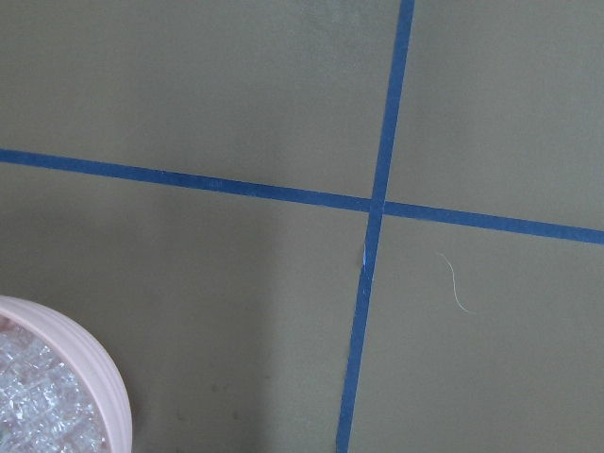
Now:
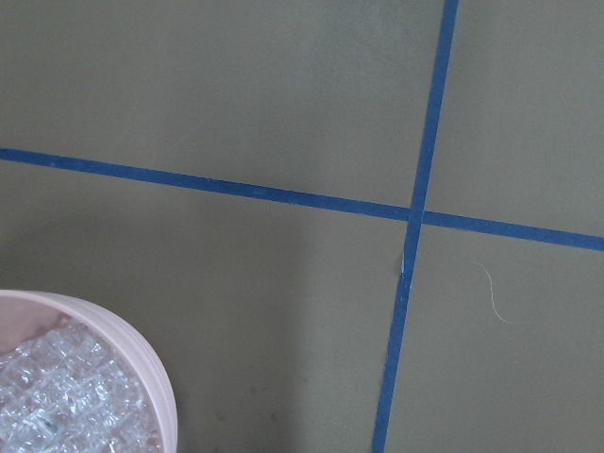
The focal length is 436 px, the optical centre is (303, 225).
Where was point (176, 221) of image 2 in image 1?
[129, 216]
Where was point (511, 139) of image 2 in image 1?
[471, 127]
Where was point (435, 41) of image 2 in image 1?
[394, 26]
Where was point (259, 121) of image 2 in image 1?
[214, 110]
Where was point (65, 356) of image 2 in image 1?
[12, 360]
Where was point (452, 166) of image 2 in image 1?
[413, 155]
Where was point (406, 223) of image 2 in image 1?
[367, 214]
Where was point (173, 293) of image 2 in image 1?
[128, 291]
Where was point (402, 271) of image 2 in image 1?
[364, 263]
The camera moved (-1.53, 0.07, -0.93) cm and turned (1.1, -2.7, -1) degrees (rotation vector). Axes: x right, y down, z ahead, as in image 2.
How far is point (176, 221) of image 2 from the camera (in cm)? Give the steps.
Match in image 1: (129, 216)
Lens distortion: small
With the camera's turn undone = (129, 216) rotated by (-1.1, 2.7, 1) degrees = (153, 222)
Parallax in x = 153 - 176 = -23 px
Pixels from centre = 153 - 303 = -150 px
Depth = (focal length * move right - pixels from centre * move ahead) / parallax = (436 * (-1.53) - (-150) * (-0.93)) / (-23) = (-667.08 - 139.5) / (-23) = -806.58 / (-23) = 35.1 cm
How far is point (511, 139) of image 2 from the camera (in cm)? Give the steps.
Match in image 1: (471, 127)
Lens distortion: small
With the camera's turn undone = (471, 127) rotated by (-1.1, 2.7, 1) degrees = (496, 137)
Parallax in x = 496 - 511 = -15 px
Pixels from centre = 496 - 303 = 193 px
Depth = (focal length * move right - pixels from centre * move ahead) / parallax = (436 * (-1.53) - 193 * (-0.93)) / (-15) = (-667.08 - (-179.49)) / (-15) = -487.59 / (-15) = 32.5 cm
